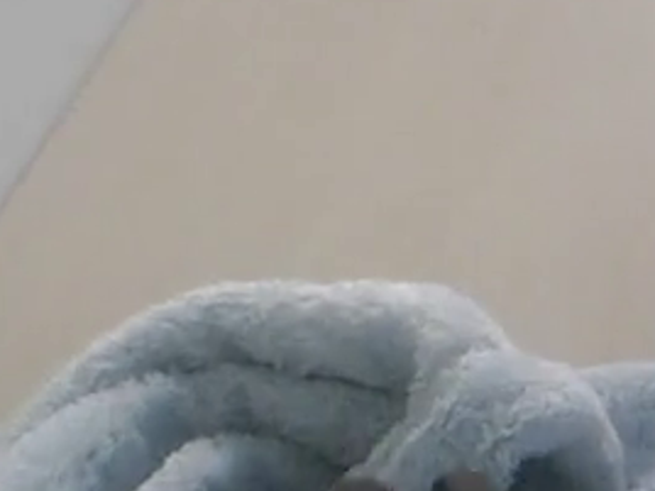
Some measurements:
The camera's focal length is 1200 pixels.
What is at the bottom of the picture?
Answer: a fluffy, pale blue-grey cloth
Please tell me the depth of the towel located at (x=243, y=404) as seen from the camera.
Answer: Around 19.8 centimetres
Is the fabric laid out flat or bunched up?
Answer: bunched up
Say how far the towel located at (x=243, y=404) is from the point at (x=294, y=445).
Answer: Around 1.1 centimetres
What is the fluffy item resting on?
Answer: a plain beige surface
